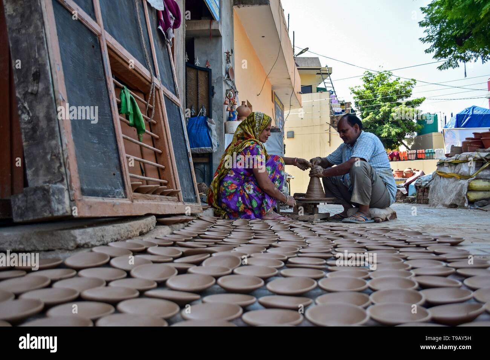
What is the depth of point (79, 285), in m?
1.174
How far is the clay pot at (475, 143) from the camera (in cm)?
665.0
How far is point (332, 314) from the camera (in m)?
0.991
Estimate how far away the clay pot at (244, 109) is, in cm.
534.0
